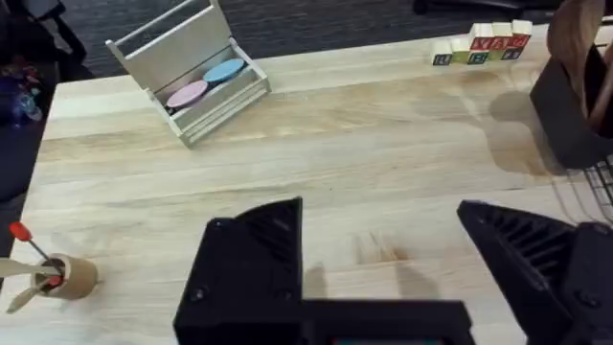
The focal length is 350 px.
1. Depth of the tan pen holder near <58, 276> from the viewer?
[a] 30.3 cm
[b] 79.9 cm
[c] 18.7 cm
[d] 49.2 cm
d
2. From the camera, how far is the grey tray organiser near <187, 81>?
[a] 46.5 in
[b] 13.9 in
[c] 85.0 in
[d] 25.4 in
d
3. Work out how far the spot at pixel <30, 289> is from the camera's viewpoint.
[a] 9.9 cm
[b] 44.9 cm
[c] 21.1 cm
b
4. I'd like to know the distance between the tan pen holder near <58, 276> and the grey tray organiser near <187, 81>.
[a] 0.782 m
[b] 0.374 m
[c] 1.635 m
b
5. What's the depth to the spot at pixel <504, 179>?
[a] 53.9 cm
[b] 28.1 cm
a
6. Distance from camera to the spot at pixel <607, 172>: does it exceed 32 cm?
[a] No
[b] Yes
b
